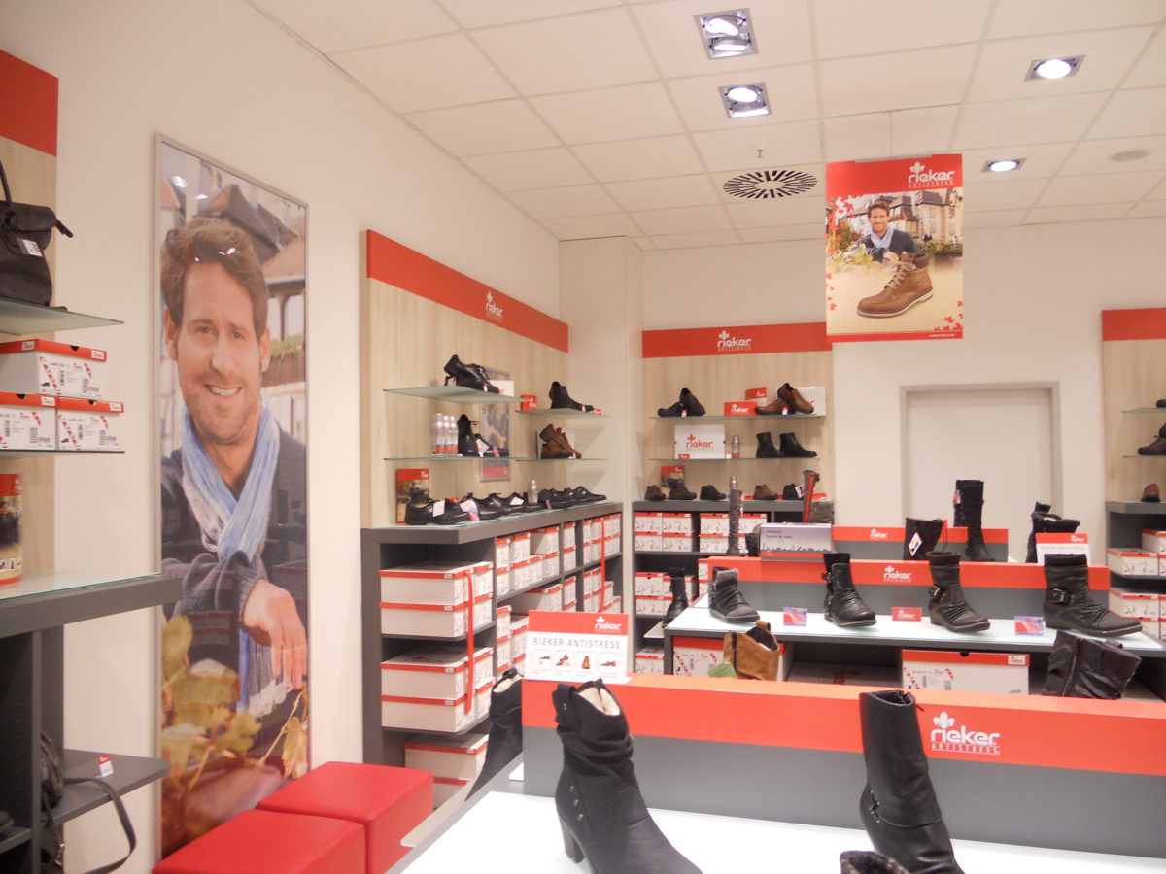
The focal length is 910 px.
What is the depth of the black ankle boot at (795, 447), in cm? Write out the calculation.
Opposite edges: (780, 452), (816, 452)
True span ≈ 25.2 cm
Apparent span = 816 - 780 = 36 px
Distance = focal length × true span / apparent span = 910 × 25.2 / 36 = 637.0 cm
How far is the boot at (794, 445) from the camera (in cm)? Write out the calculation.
Opposite edges: (780, 452), (816, 452)
True span ≈ 25.4 cm
Apparent span = 816 - 780 = 36 px
Distance = focal length × true span / apparent span = 910 × 25.4 / 36 = 642.1 cm
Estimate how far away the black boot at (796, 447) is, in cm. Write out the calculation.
Opposite edges: (780, 452), (816, 452)
True span ≈ 25.4 cm
Apparent span = 816 - 780 = 36 px
Distance = focal length × true span / apparent span = 910 × 25.4 / 36 = 642.1 cm
